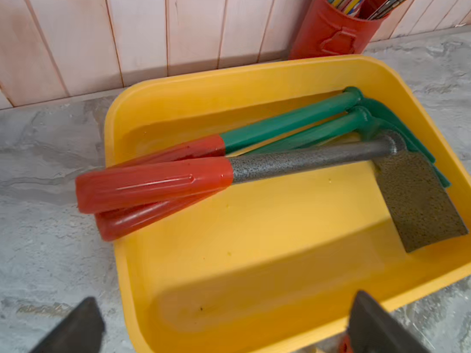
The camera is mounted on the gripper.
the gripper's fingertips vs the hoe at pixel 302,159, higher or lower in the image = Lower
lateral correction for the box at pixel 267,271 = Right 42mm
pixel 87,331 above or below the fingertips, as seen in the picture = Below
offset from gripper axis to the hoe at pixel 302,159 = Right 71mm, then down 47mm
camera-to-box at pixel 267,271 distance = 293mm
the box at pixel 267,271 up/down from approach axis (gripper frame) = Down 154mm
